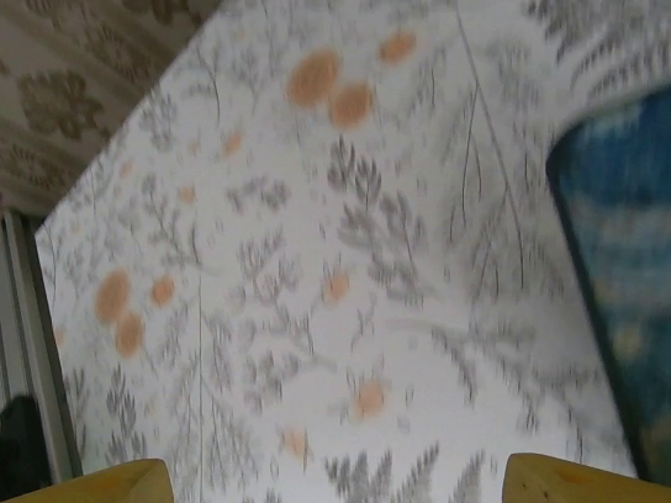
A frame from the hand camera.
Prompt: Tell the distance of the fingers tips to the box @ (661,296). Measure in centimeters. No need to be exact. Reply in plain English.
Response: The box lies roughly 8 cm from the fingertips.

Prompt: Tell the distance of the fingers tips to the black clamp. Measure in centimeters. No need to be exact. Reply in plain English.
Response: The black clamp lies roughly 35 cm from the fingertips.

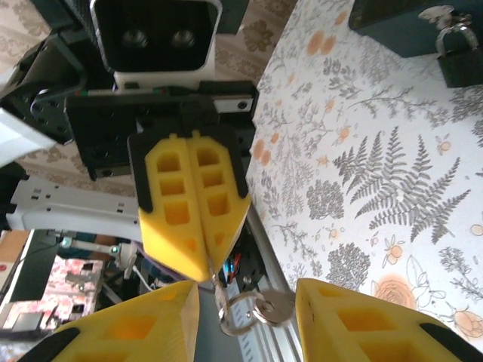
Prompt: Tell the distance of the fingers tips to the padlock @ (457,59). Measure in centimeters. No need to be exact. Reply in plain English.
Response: The padlock @ (457,59) lies roughly 25 cm from the fingertips.

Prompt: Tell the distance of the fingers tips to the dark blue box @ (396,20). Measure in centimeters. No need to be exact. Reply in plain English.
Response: The dark blue box @ (396,20) lies roughly 25 cm from the fingertips.

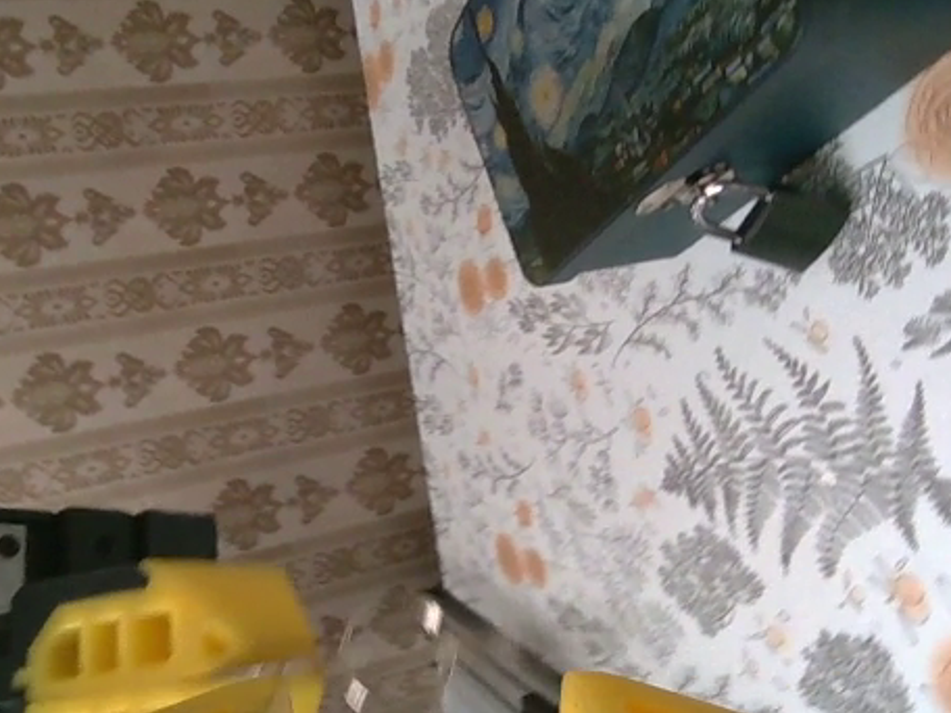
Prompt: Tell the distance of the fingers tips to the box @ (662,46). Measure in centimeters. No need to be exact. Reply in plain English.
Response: The box lies roughly 23 cm from the fingertips.

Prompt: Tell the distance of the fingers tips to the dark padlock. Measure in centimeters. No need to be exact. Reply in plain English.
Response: The dark padlock lies roughly 25 cm from the fingertips.

